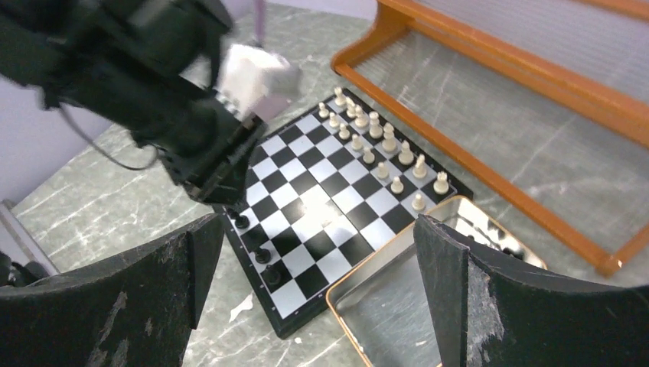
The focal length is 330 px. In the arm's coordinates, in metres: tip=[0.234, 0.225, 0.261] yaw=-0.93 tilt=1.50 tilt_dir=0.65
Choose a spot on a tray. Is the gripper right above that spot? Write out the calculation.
Tray: at (377, 302)
Spot straight below the gripper: (376, 336)
Gap right in the picture ≈ 0.005 m
Gap up in the picture ≈ 0.035 m
Picture right, in the arm's axes = (cos(yaw), sin(yaw)) = (cos(-0.93), sin(-0.93)) = (0.598, -0.802)
Picture up, in the arm's axes = (-sin(yaw), cos(yaw)) = (0.802, 0.598)
Move = gap right * picture right + gap up * picture up = 0.005 * (0.598, -0.802) + 0.035 * (0.802, 0.598) = (0.031, 0.017) m
Goal = tip + move = (0.234, 0.225) + (0.031, 0.017) = (0.265, 0.242) m
Length of the move = sqrt(0.031^2 + 0.017^2) = 0.035 m
Lined up (within 0.02 m)? 0.035 >= 0.02, so no
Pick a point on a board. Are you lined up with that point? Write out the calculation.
Board: at (325, 213)
Spot straight below the gripper: (376, 336)
Gap right in the picture ≈ -0.052 m
Gap up in the picture ≈ 0.147 m
Picture right, in the arm's axes = (cos(yaw), sin(yaw)) = (cos(-0.93), sin(-0.93)) = (0.598, -0.802)
Picture up, in the arm's axes = (-sin(yaw), cos(yaw)) = (0.802, 0.598)
Move = gap right * picture right + gap up * picture up = -0.052 * (0.598, -0.802) + 0.147 * (0.802, 0.598) = (0.087, 0.130) m
Goal = tip + move = (0.234, 0.225) + (0.087, 0.130) = (0.321, 0.355) m
Length of the move = sqrt(0.087^2 + 0.130^2) = 0.156 m
Lined up (within 0.02 m)? 0.156 >= 0.02, so no
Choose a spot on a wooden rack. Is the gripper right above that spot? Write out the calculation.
Wooden rack: at (602, 105)
Spot straight below the gripper: (376, 336)
Gap right in the picture ≈ 0.223 m
Gap up in the picture ≈ 0.147 m
Picture right, in the arm's axes = (cos(yaw), sin(yaw)) = (cos(-0.93), sin(-0.93)) = (0.598, -0.802)
Picture up, in the arm's axes = (-sin(yaw), cos(yaw)) = (0.802, 0.598)
Move = gap right * picture right + gap up * picture up = 0.223 * (0.598, -0.802) + 0.147 * (0.802, 0.598) = (0.251, -0.091) m
Goal = tip + move = (0.234, 0.225) + (0.251, -0.091) = (0.485, 0.134) m
Length of the move = sqrt(0.251^2 + (-0.091)^2) = 0.267 m
Lined up (within 0.02 m)? 0.267 >= 0.02, so no
